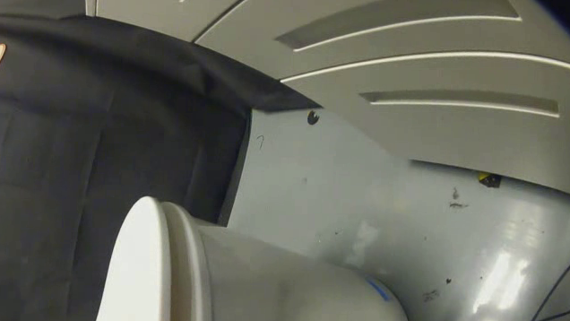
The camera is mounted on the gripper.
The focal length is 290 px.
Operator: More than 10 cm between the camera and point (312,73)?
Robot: Yes.
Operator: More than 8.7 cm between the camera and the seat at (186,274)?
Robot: Yes.
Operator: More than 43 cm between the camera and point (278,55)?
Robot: No.
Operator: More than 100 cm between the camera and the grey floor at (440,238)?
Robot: No.
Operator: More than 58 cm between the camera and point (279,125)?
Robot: Yes.
